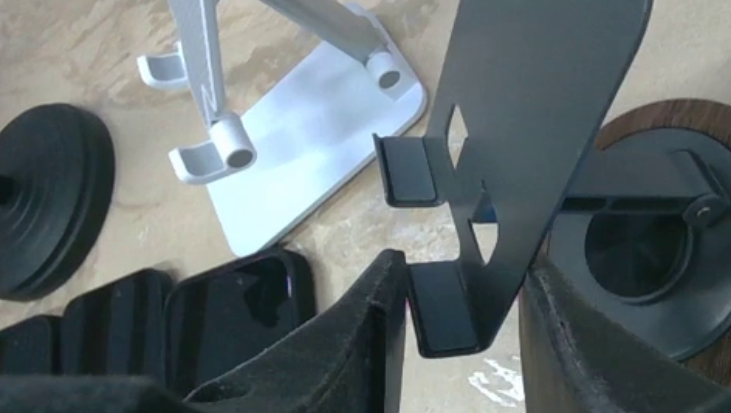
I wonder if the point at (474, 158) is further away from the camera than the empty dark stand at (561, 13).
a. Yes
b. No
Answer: a
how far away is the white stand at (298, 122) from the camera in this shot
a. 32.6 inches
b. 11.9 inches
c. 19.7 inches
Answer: b
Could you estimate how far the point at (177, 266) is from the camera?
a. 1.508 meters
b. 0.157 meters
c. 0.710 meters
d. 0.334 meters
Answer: d
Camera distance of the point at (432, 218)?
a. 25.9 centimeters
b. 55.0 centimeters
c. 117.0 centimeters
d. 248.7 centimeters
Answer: a
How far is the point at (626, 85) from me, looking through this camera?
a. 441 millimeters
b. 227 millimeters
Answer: b
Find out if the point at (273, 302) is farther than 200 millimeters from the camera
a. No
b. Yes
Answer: b
